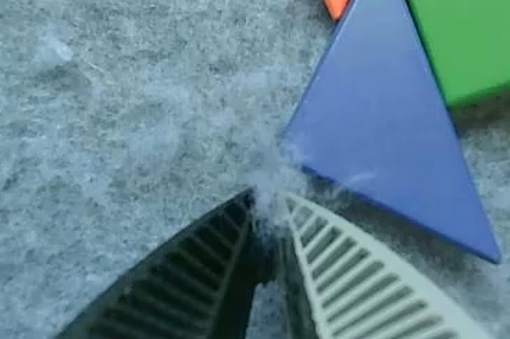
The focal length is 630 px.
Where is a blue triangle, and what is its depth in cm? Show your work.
Pixel: (371, 125)
Edges: (293, 158), (443, 103)
Apparent size = sqrt((443 - 293)^2 + (158 - 103)^2) = 160 px
Physical size: about 3.1 cm
Depth = focal length * physical size / apparent size = 630 * 3.1 / 160 = 12.2 cm
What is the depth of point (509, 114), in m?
0.130
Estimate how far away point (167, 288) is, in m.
0.099
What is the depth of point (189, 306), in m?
0.097
